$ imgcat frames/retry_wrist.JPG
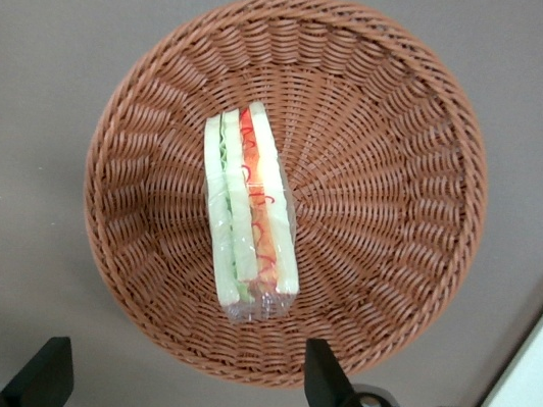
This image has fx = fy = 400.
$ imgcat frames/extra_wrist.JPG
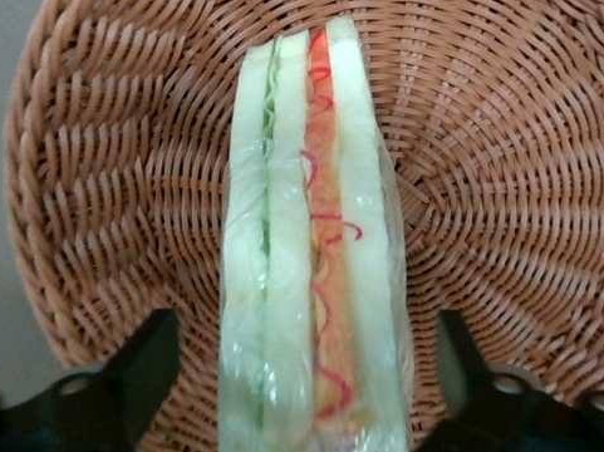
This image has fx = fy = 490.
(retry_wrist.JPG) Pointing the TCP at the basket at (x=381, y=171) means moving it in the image up.
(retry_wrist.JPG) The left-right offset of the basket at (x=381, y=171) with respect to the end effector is 143 millimetres right.
